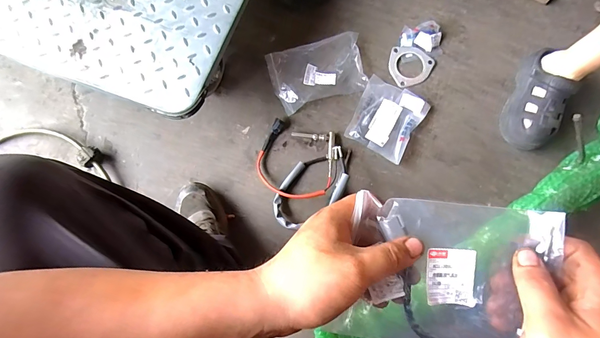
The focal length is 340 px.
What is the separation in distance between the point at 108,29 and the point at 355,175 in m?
0.590

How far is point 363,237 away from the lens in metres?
0.314

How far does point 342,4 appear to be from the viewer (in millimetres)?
886

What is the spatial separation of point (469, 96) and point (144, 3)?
0.760 meters

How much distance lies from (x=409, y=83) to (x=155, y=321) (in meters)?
0.770

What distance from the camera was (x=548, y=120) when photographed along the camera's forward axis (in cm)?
72.8

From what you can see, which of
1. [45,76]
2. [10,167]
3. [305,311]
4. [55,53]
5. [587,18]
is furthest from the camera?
[587,18]

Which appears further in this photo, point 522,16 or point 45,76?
point 522,16

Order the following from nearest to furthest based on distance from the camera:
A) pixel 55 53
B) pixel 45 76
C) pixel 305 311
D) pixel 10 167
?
pixel 305 311 → pixel 10 167 → pixel 55 53 → pixel 45 76

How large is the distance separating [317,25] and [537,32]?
55.9 cm

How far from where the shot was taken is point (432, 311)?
29.6 cm

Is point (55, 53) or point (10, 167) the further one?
point (55, 53)

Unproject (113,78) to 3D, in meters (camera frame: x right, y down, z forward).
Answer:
(-0.349, -0.169, 0.633)

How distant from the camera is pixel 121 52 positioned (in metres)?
0.647

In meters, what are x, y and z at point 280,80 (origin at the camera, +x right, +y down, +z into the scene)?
(-0.045, -0.205, 0.786)

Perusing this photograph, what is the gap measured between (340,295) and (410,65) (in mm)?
727

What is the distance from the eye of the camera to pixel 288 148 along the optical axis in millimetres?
799

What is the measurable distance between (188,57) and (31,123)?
44.7cm

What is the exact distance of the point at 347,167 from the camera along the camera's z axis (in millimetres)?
789

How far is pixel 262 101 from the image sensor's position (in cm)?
83.2

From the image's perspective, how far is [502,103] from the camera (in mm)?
823

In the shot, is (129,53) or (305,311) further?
(129,53)

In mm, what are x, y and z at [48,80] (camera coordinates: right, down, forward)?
(-594, -208, 800)
